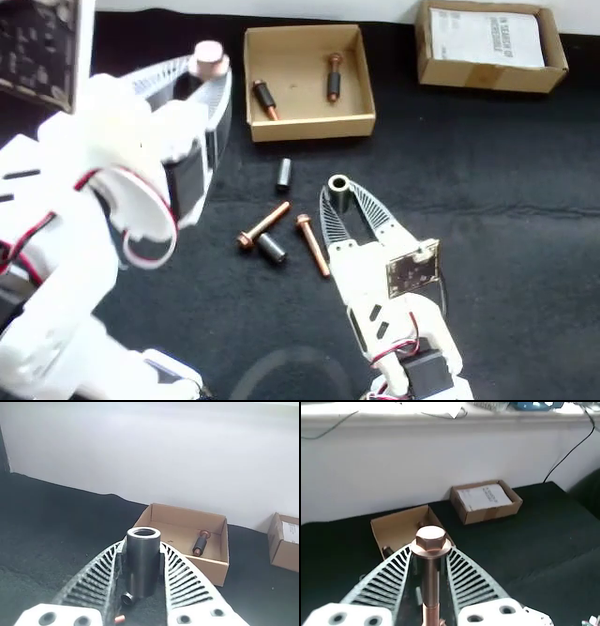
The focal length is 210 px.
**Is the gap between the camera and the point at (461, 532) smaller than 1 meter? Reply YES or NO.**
YES

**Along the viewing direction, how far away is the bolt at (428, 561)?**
Seen from the camera, the bolt at (428, 561) lies at a depth of 0.111 meters.

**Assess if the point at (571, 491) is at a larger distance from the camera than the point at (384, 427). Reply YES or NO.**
YES

